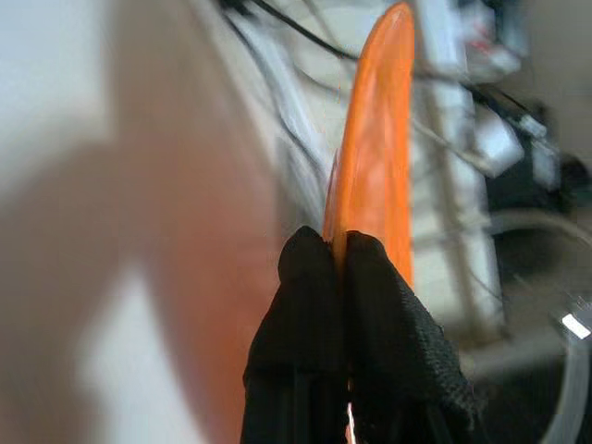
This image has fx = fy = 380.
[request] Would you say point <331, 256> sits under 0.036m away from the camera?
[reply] No.
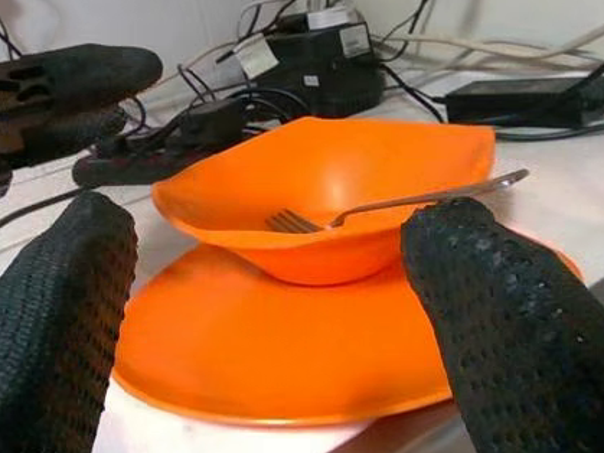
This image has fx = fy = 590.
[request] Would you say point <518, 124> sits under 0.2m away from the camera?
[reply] No.
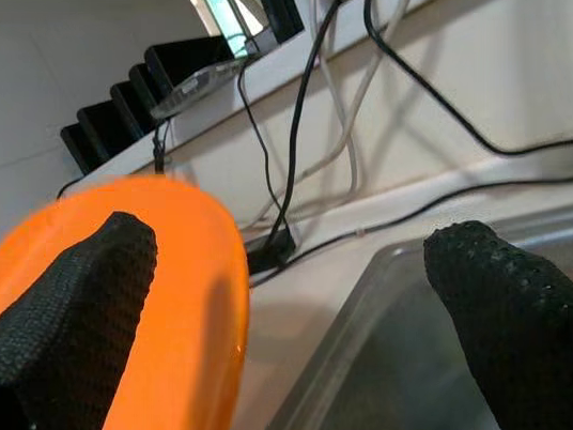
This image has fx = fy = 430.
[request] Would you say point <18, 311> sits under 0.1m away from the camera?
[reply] Yes.
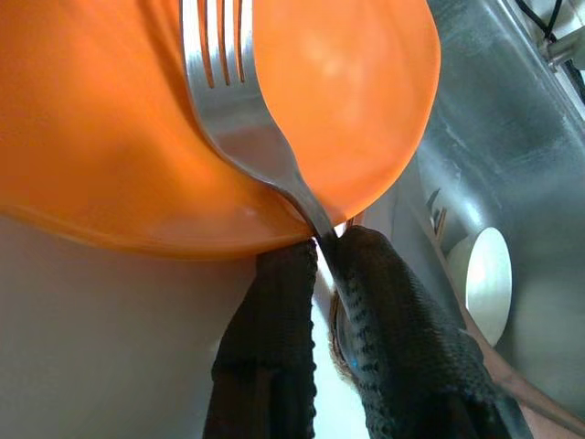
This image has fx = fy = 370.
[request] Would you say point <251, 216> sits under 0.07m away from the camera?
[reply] No.
